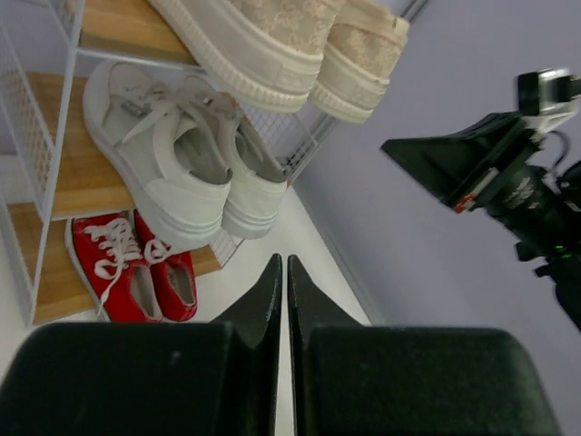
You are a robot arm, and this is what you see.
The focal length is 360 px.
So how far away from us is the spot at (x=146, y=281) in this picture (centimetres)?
Roughly 49.2 centimetres
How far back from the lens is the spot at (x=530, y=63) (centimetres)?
Roughly 62.5 centimetres
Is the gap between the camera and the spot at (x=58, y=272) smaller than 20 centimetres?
No
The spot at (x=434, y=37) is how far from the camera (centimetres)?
Roughly 73.6 centimetres
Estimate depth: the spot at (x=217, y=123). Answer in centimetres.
Roughly 37.1 centimetres
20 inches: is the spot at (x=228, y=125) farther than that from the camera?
No
